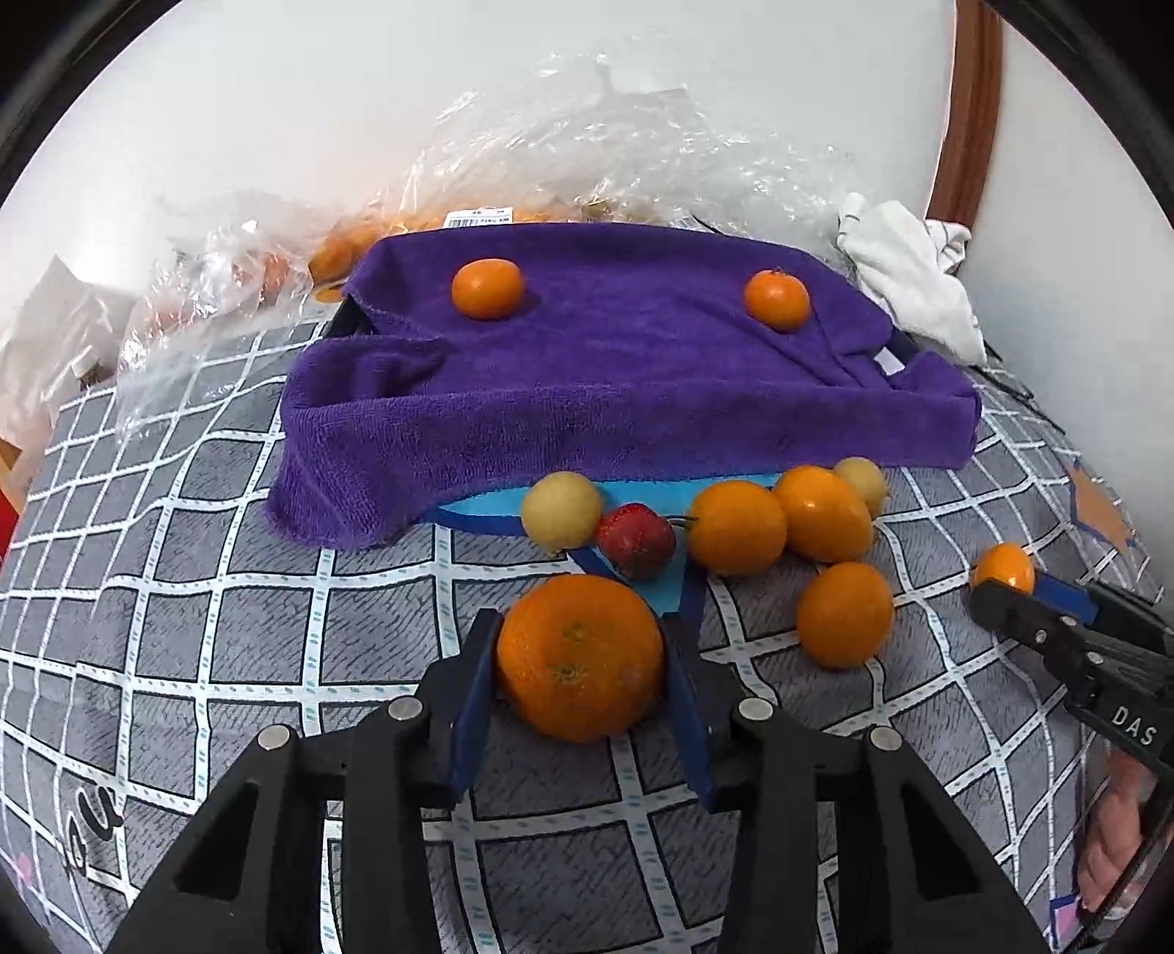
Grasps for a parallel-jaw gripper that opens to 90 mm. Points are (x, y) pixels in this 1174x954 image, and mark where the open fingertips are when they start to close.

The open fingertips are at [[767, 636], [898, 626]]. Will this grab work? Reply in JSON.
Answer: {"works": true}

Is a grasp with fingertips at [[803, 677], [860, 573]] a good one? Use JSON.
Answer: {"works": true}

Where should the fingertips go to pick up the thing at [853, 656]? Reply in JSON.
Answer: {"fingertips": [[728, 616], [920, 625]]}

